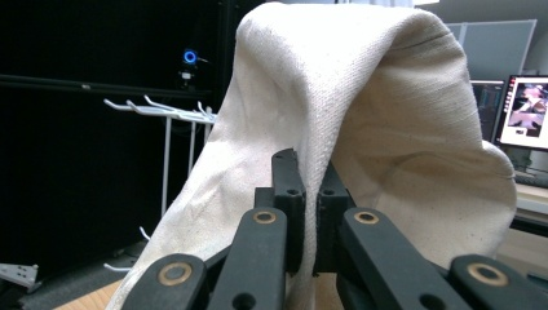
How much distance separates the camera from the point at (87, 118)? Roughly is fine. Around 4 ft.
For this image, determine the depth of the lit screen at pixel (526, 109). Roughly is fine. Around 4 ft.
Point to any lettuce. Not found.
